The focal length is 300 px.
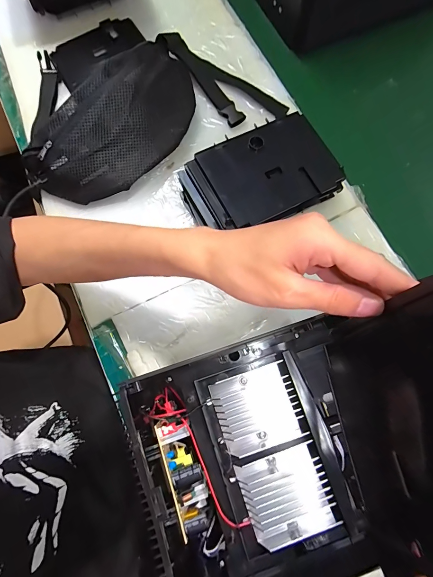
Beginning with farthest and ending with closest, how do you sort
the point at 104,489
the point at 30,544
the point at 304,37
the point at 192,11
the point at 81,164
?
the point at 192,11 > the point at 304,37 > the point at 81,164 > the point at 104,489 > the point at 30,544

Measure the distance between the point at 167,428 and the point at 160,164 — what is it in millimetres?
365

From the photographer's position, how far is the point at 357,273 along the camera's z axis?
0.169 meters

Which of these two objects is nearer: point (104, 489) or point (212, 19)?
point (104, 489)

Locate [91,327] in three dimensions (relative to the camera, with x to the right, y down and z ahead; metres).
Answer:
(-0.172, 0.054, 0.408)

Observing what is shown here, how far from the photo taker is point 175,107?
0.431 m

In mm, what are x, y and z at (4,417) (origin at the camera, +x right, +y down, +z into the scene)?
(-190, 116, 265)

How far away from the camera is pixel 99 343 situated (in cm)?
40.3

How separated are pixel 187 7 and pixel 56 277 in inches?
22.84

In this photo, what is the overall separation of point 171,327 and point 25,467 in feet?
0.675

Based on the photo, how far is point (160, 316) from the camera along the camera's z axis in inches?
15.84

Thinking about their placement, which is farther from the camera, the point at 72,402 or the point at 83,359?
the point at 83,359

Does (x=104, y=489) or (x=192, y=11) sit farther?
(x=192, y=11)

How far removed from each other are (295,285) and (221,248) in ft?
0.180

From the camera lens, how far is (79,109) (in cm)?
39.6

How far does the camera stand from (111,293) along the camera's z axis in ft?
1.327

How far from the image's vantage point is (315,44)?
0.498 meters

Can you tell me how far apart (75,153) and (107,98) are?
8.4cm

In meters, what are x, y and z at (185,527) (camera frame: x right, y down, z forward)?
(-0.028, 0.212, 0.264)

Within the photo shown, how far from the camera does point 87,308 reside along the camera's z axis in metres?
0.405

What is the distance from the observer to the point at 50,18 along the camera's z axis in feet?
1.696

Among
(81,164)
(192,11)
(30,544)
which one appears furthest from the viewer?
(192,11)

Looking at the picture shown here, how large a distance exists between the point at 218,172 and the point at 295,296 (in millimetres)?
267
